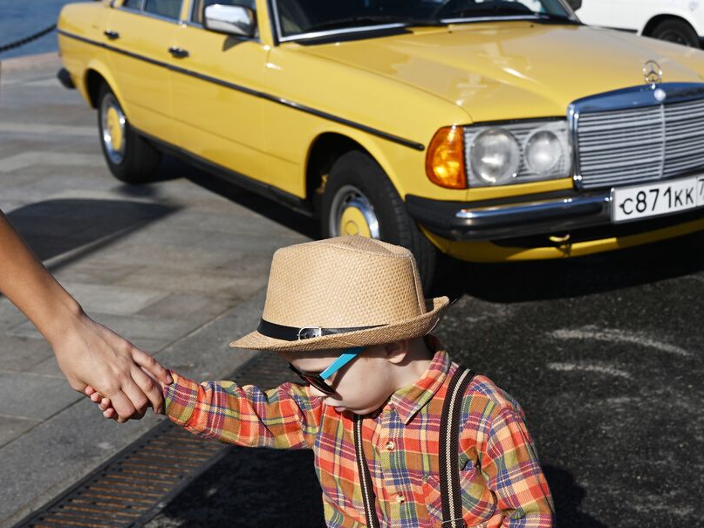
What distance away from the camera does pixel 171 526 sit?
13.1 feet

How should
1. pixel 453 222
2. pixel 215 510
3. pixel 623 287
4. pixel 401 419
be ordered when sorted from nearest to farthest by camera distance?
pixel 401 419 → pixel 215 510 → pixel 453 222 → pixel 623 287

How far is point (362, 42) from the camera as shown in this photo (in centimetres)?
660

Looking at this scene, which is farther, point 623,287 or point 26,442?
point 623,287

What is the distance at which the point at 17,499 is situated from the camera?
4.15m

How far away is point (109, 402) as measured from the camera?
2.05 metres

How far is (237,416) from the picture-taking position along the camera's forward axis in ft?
7.26

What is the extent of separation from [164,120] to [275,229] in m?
0.96

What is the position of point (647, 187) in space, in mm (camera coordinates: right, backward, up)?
(1322, -5831, 342)

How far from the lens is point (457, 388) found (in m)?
2.07

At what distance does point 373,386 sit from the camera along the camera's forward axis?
6.83 feet

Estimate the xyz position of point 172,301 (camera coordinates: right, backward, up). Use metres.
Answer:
(-0.89, -6.38, -0.19)

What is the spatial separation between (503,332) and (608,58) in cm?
146

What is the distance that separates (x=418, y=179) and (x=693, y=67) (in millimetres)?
1685

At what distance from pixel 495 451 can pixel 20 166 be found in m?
8.63

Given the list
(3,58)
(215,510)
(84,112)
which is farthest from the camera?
(3,58)

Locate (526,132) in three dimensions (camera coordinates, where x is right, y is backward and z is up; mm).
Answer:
(749, -5592, 565)

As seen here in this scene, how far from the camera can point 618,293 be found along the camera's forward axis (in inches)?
253

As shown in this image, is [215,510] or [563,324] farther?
[563,324]

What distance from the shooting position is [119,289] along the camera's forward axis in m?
6.62

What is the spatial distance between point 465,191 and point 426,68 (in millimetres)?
790

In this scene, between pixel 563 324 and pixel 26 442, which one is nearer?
pixel 26 442

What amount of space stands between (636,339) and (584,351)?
30 centimetres
